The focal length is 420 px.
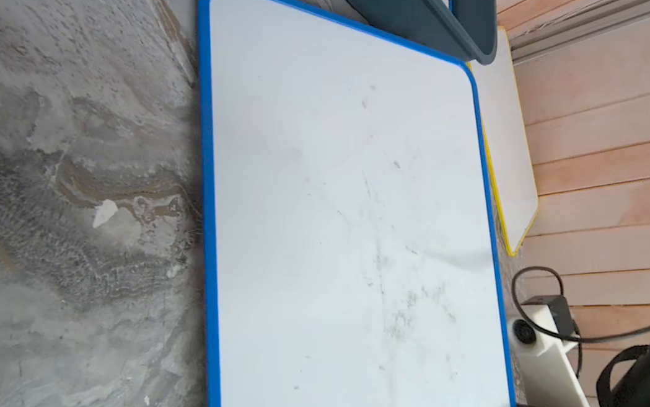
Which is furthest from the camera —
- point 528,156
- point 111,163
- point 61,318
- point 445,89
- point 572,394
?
point 528,156

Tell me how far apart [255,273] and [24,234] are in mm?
93

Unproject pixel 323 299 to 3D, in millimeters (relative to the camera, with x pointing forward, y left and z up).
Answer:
(234, -1, -52)

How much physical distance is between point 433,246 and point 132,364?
0.629ft

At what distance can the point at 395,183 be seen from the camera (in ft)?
0.92

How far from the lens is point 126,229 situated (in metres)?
0.19

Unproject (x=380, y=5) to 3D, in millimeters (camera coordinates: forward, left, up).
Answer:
(321, -44, 138)

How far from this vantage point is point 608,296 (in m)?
0.63

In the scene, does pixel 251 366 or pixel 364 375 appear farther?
pixel 364 375

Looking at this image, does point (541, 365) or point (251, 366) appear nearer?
point (251, 366)

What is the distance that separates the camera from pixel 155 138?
0.21m

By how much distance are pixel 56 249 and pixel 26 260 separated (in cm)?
1.0

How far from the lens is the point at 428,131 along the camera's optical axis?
1.016ft

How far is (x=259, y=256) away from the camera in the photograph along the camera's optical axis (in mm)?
220

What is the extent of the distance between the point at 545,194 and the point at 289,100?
614 mm

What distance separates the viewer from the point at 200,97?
9.06 inches

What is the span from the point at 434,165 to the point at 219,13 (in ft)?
0.55

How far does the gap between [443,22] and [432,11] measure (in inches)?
0.61

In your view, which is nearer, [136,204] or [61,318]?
[61,318]

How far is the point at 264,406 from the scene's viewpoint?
0.673 feet

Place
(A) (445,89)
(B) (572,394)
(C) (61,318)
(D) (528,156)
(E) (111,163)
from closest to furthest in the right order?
(C) (61,318) → (E) (111,163) → (B) (572,394) → (A) (445,89) → (D) (528,156)

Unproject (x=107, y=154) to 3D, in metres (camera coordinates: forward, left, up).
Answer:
(0.193, 0.092, 0.019)

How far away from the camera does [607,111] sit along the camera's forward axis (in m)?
0.65
